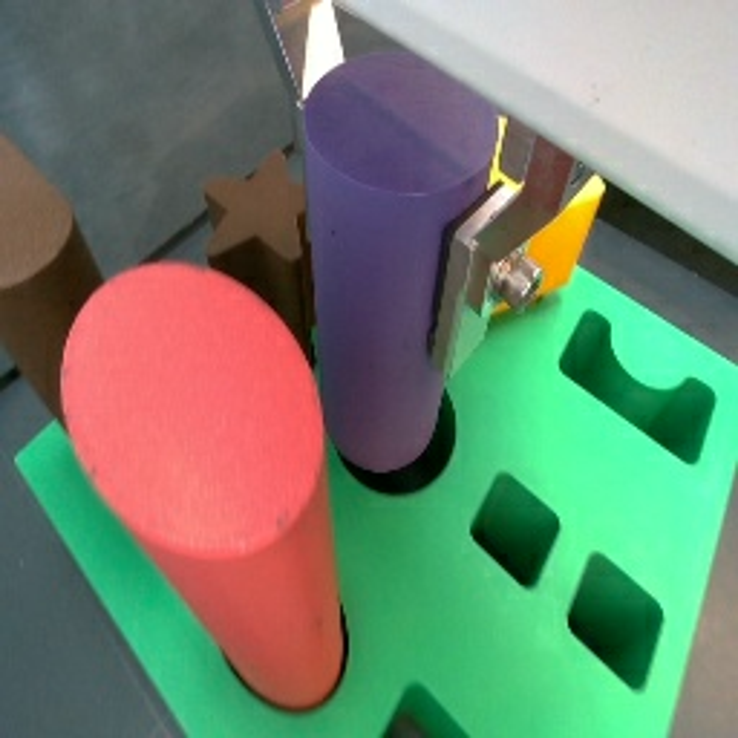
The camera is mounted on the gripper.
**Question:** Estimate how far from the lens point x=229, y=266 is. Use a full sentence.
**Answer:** In camera coordinates, point x=229, y=266 has a depth of 16.9 cm.

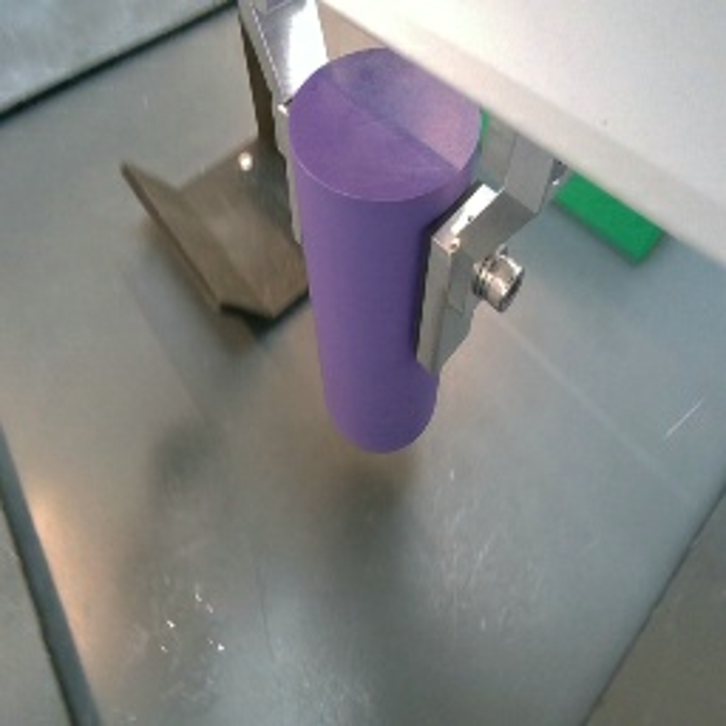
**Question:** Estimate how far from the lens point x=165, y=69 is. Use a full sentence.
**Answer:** In camera coordinates, point x=165, y=69 has a depth of 39.5 cm.

